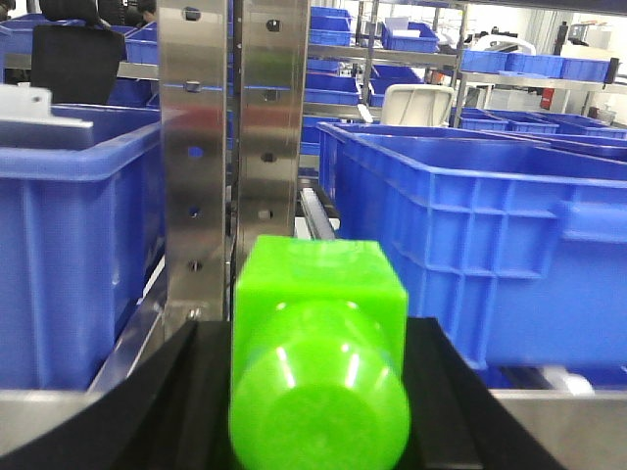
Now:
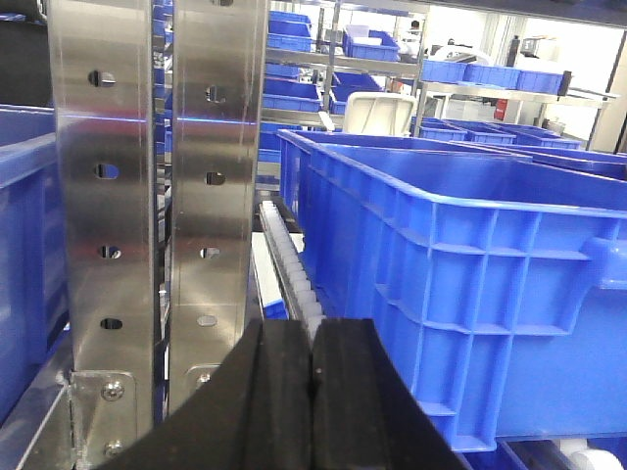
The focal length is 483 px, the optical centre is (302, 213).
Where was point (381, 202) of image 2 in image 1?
[397, 177]
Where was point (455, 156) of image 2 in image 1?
[476, 143]
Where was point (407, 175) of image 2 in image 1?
[430, 160]
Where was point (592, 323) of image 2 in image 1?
[563, 269]
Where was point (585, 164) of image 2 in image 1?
[602, 149]
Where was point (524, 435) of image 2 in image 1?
[510, 360]
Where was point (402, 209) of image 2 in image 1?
[411, 180]
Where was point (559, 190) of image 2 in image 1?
[572, 172]
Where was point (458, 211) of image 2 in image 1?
[451, 180]
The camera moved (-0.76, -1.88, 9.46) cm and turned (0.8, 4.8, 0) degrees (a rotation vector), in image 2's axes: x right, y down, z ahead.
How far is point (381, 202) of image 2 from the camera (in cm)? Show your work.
Match in image 1: (397, 177)
Lens distortion: small
Corrected for the turn = (397, 177) rotated by (-0.8, -4.8, 0) degrees = (355, 184)
Parallax in x = 355 - 381 = -26 px
Pixels from centre = 355 - 302 = 53 px
Depth = (focal length * move right - pixels from centre * move ahead) / parallax = (483 * (-0.76) - 53 * 9.46) / (-26) = (-367.08 - 501.38) / (-26) = -868.46 / (-26) = 33.4 cm
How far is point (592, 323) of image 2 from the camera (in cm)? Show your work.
Match in image 1: (563, 269)
Lens distortion: small
Corrected for the turn = (563, 269) rotated by (-0.8, -4.8, 0) degrees = (513, 273)
Parallax in x = 513 - 592 = -79 px
Pixels from centre = 513 - 302 = 211 px
Depth = (focal length * move right - pixels from centre * move ahead) / parallax = (483 * (-0.76) - 211 * 9.46) / (-79) = (-367.08 - 1996.06) / (-79) = -2363.14 / (-79) = 29.9 cm
